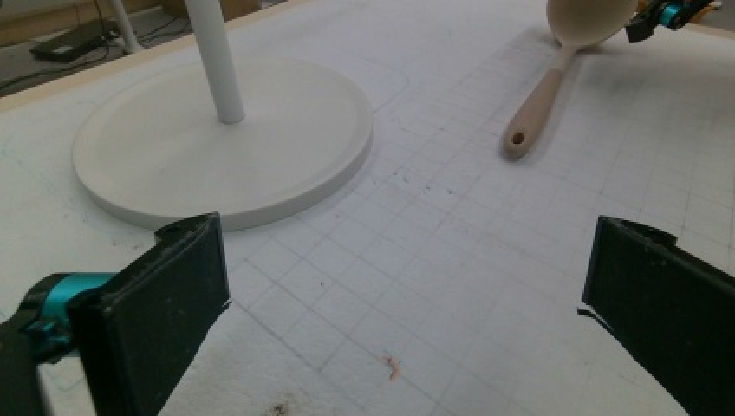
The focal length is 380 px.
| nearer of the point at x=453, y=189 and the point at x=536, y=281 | point at x=536, y=281 |
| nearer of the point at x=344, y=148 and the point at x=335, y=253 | point at x=335, y=253 |
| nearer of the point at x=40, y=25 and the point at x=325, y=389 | point at x=325, y=389 |
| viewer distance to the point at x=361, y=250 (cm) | 21 |
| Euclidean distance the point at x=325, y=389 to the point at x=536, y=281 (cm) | 12 |
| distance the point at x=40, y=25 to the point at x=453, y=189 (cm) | 227 |
